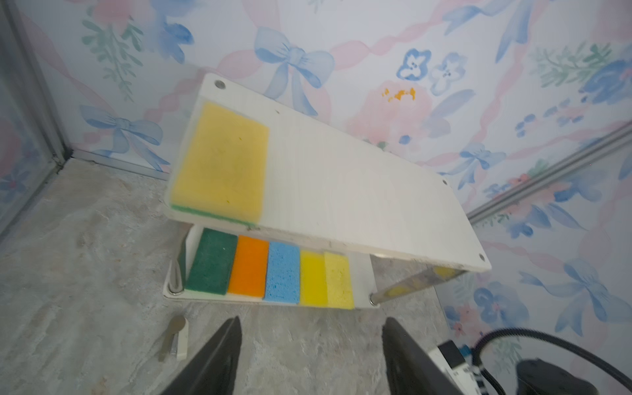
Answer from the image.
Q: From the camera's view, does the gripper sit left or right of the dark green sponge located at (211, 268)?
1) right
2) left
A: 1
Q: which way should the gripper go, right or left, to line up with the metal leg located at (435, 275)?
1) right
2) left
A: 1
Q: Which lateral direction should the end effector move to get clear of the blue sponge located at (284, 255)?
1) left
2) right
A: 2
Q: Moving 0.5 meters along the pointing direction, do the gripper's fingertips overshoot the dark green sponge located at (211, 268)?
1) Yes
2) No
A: 1
